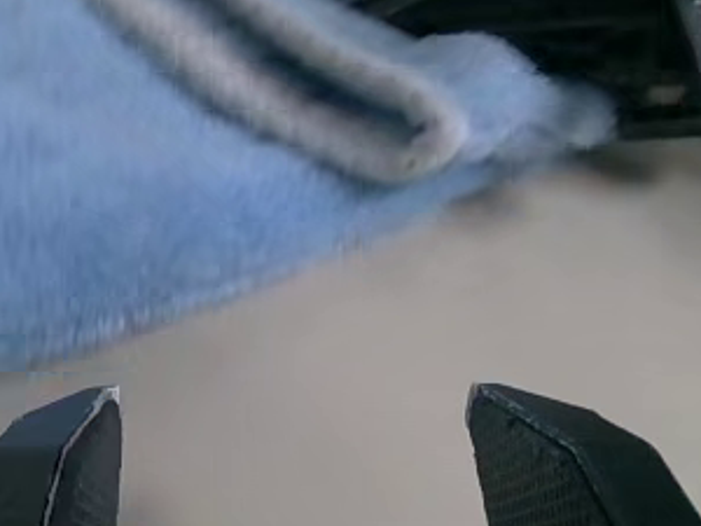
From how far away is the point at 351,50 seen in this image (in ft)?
0.621

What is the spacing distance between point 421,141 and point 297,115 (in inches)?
0.97

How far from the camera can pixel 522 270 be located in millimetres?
200

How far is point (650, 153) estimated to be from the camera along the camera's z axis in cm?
26.7

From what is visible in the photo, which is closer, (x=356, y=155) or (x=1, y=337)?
(x=1, y=337)

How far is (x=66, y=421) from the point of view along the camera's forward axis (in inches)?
3.55

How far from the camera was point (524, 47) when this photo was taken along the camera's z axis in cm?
21.7

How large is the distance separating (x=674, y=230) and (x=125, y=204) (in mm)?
146

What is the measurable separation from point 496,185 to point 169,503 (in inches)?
4.88

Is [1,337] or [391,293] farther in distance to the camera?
[391,293]

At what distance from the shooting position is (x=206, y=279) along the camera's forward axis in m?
0.156

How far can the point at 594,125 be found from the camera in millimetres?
224

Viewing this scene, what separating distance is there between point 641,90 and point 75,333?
0.145 metres

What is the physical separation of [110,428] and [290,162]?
3.44 inches

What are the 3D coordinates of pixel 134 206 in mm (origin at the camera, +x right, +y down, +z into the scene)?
(-37, -10, 154)

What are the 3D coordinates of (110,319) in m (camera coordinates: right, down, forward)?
(-0.037, 0.009, 0.141)

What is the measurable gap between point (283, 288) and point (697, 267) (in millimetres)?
115

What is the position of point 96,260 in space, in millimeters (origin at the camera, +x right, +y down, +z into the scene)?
(-40, 0, 144)

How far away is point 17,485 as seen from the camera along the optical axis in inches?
2.84

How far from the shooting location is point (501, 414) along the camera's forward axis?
9.8 cm
